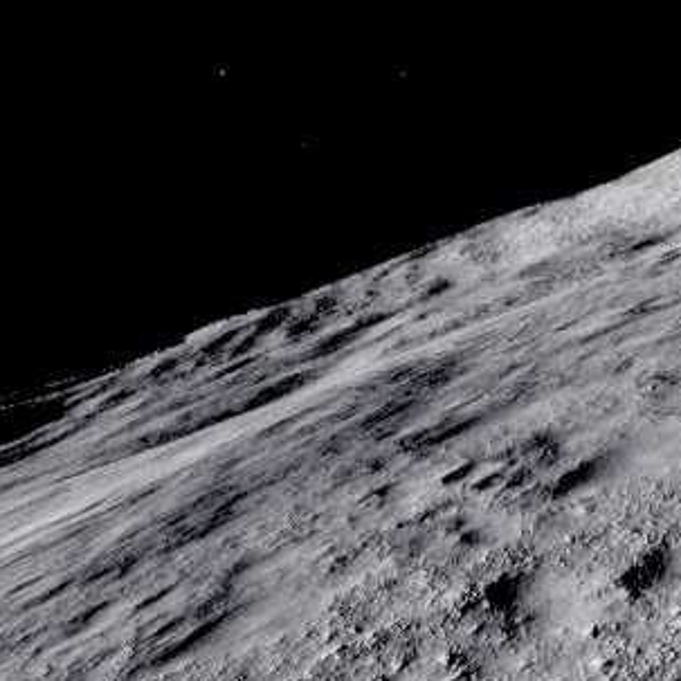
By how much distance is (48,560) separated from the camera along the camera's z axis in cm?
1332

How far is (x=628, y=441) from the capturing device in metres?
8.03

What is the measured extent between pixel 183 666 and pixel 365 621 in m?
1.78

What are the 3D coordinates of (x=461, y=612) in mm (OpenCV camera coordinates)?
(901, 2101, 5479)

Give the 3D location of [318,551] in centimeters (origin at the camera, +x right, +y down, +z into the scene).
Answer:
(-28, 245, 809)

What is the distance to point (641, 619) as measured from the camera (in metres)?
4.59

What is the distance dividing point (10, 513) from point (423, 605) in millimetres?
23031

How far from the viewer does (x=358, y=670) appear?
5.14 metres

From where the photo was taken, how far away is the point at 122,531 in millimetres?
13519

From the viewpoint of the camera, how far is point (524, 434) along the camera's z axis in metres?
9.83

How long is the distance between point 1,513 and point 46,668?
21.0 m

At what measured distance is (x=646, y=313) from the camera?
16429 millimetres

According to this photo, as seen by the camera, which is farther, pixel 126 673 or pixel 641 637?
pixel 126 673

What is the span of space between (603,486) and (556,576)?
174 centimetres

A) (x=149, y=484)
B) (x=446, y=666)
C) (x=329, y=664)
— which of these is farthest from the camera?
(x=149, y=484)

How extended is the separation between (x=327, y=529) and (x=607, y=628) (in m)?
4.63

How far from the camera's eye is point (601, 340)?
15028 mm

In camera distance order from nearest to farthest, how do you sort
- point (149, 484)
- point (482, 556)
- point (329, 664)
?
point (329, 664), point (482, 556), point (149, 484)

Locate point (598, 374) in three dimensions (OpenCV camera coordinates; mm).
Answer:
(4080, 614, 11890)

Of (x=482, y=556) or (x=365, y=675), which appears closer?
(x=365, y=675)

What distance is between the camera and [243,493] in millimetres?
12843

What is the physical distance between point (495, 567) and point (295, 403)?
21157 millimetres
